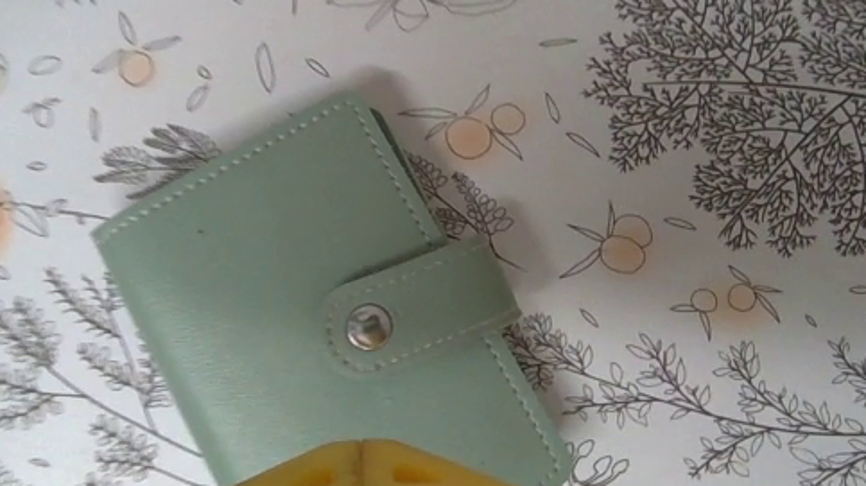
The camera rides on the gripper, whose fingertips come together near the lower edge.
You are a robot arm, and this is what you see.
What is the projected distance from the fingertips to the card holder located at [293, 300] along the approach direction? Answer in centimeters. No need to be exact.
about 7 cm
Is the gripper pointing at the card holder located at [293, 300] tightly enough, meaning within 1 cm?
no
